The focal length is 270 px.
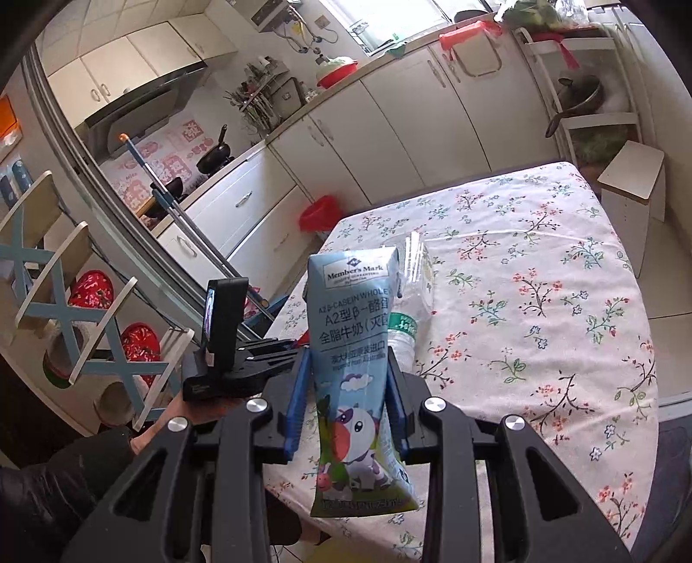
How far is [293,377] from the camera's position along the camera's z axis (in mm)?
95

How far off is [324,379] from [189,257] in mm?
1275

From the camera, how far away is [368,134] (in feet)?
3.898

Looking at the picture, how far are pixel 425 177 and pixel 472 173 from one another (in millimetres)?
250

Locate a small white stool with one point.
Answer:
(632, 191)

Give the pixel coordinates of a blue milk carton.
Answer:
[353, 347]

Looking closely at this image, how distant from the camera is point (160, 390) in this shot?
403mm

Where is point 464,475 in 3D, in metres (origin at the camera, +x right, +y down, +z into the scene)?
(0.028, 0.043, 0.046)

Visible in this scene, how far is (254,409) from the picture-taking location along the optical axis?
2.85 inches

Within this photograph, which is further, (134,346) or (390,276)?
(134,346)

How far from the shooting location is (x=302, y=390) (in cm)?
9.1

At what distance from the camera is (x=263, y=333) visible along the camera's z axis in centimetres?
92.7

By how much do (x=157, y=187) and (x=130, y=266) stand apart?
0.285m

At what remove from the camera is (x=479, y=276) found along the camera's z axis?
26.4 centimetres

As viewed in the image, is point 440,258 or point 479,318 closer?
point 479,318

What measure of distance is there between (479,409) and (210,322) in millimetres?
226

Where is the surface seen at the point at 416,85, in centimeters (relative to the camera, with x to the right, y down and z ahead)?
(30.8, -89.5, 88.5)

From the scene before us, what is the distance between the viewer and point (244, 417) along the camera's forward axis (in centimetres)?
6.9

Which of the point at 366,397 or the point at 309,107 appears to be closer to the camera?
the point at 366,397
